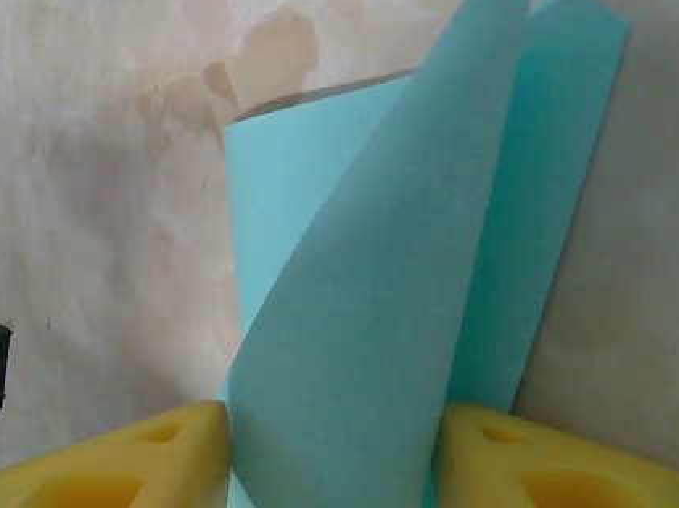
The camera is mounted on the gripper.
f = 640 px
In the tool frame, the paper near (366, 188) is offset from the fingertips by 0.2 in to the right, 1.5 in up and 0.1 in forward.
